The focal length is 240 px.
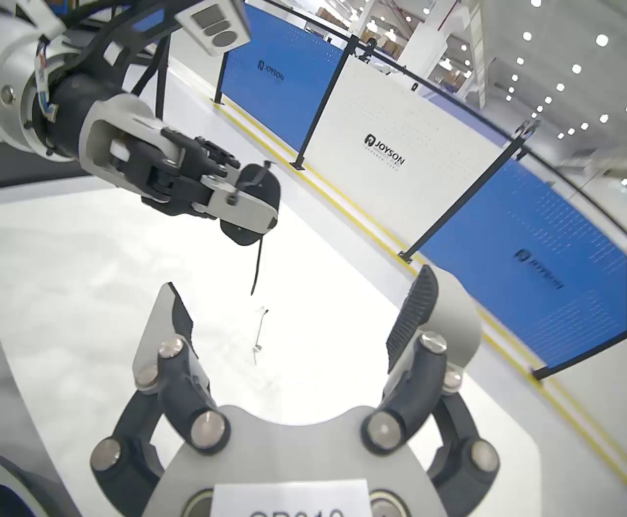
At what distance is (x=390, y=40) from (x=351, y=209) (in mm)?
3474

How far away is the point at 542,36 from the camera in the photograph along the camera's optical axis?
9.133 ft

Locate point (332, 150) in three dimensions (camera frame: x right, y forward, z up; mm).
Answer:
(143, 1503, 604)

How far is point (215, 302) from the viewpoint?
0.37 meters

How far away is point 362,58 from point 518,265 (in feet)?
4.73

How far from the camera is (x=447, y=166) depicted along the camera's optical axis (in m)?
1.26

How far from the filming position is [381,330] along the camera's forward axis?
1.616 ft

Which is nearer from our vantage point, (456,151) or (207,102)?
(456,151)

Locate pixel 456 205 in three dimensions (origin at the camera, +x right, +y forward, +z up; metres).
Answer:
(0.800, 1.300, 0.227)

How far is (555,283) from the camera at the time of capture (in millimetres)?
1295

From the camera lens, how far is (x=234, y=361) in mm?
327

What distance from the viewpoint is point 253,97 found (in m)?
1.70

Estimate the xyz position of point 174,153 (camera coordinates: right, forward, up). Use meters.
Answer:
(-0.077, 0.136, 0.053)

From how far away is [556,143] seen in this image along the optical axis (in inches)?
149.05

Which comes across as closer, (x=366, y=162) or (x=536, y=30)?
(x=366, y=162)

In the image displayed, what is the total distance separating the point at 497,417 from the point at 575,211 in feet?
4.09

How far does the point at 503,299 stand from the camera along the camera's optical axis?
1438mm

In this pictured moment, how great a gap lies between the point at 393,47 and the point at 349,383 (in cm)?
452.0

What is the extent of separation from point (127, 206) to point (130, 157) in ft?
1.15

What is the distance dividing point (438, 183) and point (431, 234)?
291mm

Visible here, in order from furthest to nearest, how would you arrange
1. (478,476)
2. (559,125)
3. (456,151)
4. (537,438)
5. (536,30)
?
(559,125), (536,30), (537,438), (456,151), (478,476)

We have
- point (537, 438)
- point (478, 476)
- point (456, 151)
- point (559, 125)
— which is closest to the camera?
point (478, 476)
